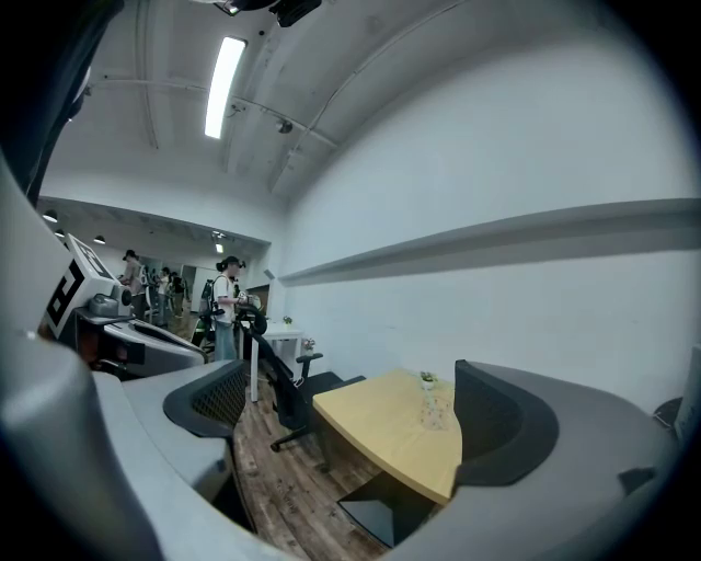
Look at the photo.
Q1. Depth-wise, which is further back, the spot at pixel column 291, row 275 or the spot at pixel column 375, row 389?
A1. the spot at pixel column 291, row 275

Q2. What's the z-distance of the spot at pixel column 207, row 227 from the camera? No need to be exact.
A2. 2.1 meters

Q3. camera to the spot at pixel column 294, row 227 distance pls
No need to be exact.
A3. 2.5 meters

